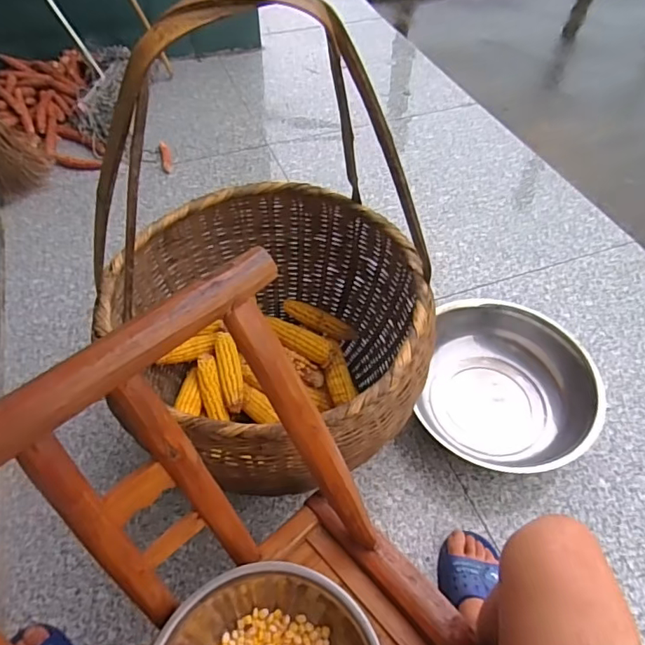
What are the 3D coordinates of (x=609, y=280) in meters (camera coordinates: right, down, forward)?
(0.735, -0.109, 1.325)

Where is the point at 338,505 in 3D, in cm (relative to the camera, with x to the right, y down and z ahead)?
(1.7, 19.7, 55.7)

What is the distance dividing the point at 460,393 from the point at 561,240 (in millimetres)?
612

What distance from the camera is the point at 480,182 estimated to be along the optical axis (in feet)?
5.232

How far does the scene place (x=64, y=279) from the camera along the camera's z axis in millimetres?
1336

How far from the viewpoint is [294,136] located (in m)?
1.742

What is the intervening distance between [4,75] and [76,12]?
0.346 meters

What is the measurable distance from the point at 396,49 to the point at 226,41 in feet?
2.336

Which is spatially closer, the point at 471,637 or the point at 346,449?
the point at 471,637

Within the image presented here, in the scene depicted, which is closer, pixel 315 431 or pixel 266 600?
pixel 315 431

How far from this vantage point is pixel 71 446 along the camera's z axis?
3.357ft

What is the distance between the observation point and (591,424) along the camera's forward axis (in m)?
0.961

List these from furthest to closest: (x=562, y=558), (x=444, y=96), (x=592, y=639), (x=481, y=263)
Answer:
1. (x=444, y=96)
2. (x=481, y=263)
3. (x=562, y=558)
4. (x=592, y=639)

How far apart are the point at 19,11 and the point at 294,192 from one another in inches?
60.57

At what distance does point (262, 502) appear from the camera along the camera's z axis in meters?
0.956

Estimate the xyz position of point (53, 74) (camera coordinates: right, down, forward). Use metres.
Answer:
(-0.947, -0.873, 1.823)

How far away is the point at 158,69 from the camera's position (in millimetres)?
1965

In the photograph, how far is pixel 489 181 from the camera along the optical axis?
1.596 m

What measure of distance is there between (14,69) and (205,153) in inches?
31.15

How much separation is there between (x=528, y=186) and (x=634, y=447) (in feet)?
2.789

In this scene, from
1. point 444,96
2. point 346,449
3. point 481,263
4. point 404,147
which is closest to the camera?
point 346,449

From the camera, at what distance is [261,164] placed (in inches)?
65.04

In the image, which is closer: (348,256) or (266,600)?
(266,600)
